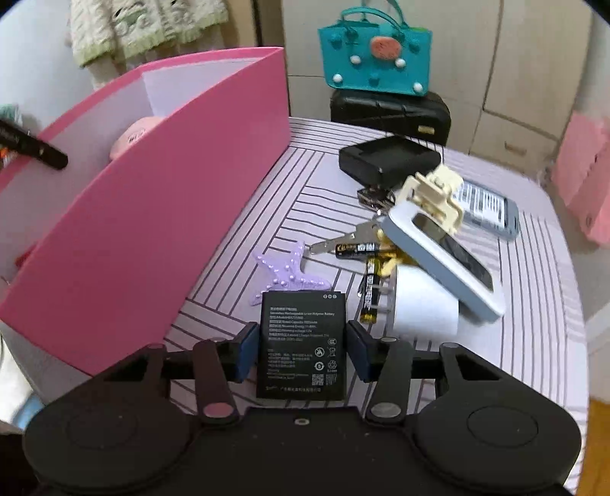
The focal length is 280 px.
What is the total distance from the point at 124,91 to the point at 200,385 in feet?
1.19

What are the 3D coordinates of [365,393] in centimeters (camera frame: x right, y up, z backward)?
(3.4, -6.8, -13.7)

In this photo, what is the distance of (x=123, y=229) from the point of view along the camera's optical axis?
115mm

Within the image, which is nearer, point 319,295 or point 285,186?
point 319,295

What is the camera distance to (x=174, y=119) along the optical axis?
4.92 inches

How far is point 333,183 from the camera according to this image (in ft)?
0.82

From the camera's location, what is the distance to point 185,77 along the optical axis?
259 mm

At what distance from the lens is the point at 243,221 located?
227 mm

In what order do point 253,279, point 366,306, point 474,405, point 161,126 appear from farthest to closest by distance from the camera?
point 253,279 > point 366,306 > point 161,126 > point 474,405

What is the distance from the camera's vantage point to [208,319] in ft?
0.58

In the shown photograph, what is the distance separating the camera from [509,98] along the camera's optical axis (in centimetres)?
64.2

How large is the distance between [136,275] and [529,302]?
27.0 centimetres

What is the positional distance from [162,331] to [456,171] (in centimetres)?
31.2

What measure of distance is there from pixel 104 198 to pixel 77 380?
0.14m

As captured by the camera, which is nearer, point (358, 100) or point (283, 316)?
point (283, 316)

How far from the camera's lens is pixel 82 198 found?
88 mm

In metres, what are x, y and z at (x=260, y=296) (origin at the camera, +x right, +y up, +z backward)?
(-0.027, -0.021, -0.185)

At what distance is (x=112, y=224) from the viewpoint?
0.11 m

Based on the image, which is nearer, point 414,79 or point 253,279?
point 253,279

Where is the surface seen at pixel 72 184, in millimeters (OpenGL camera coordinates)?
(-255, 89, -231)

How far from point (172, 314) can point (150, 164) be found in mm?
98

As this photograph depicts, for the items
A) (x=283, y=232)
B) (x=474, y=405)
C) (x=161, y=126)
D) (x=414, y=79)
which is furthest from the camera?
(x=414, y=79)

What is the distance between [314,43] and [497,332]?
38.99 inches
